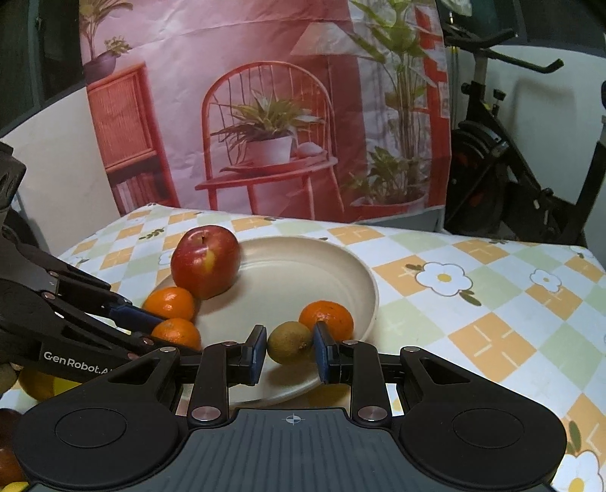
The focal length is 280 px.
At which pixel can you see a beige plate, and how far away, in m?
(303, 260), 0.275 m

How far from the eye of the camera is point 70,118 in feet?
2.652

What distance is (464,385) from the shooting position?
0.061 metres

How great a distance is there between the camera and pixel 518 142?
87.4 cm

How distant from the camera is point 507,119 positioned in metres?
0.878

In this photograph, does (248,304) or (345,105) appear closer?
(248,304)

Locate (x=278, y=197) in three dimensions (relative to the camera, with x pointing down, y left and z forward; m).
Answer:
(-0.218, 0.035, 0.909)

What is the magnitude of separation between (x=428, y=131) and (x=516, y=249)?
2.740 feet

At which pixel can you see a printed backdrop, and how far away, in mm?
[264,113], 764 mm

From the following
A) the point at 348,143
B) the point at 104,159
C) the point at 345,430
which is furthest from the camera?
the point at 348,143

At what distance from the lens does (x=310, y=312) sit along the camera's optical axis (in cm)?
18.4

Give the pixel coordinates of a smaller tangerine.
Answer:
(327, 317)

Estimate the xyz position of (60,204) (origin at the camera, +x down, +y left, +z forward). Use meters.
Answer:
(-0.278, 1.056, 0.962)

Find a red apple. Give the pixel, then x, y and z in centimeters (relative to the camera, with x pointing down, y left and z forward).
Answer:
[205,260], at (-0.3, 7.0, 22.8)

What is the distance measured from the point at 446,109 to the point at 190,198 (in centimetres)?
100.2

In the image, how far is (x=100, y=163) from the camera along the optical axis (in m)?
0.949

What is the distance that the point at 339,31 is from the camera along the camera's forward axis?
662mm

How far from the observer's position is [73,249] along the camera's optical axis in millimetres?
464

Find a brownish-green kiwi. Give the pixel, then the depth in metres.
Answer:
(289, 341), 0.132 metres

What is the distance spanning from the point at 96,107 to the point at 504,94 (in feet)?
4.531

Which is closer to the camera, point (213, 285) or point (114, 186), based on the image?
point (213, 285)

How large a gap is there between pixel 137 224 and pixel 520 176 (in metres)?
1.172

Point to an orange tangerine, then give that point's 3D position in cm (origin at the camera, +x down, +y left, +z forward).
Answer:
(177, 332), at (4.7, 7.7, 18.1)
